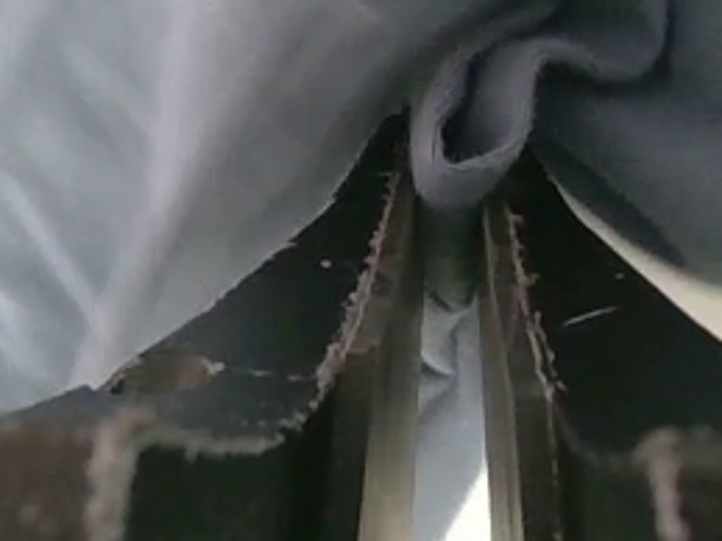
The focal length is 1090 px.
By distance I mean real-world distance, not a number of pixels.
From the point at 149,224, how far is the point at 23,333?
0.05 m

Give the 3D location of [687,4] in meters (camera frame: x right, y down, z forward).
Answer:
(0.048, -0.040, 0.144)

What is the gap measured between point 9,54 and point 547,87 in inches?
4.33

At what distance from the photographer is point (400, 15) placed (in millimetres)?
154

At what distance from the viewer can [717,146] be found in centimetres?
14.6

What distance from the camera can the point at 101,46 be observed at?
19.5 centimetres

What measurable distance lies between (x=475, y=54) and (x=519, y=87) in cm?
1.2

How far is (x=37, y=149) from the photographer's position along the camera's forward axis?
0.21 metres

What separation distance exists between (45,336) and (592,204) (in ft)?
0.42

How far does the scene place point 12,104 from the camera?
0.679 feet

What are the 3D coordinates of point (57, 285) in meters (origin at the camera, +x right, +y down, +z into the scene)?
(-0.063, 0.002, 0.220)

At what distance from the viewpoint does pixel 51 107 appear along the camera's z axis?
20.5 centimetres

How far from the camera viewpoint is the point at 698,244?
149 mm

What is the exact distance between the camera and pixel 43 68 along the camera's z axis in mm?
202

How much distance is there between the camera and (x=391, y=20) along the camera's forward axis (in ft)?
0.51

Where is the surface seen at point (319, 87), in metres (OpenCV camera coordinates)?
(-0.007, -0.031, 0.167)
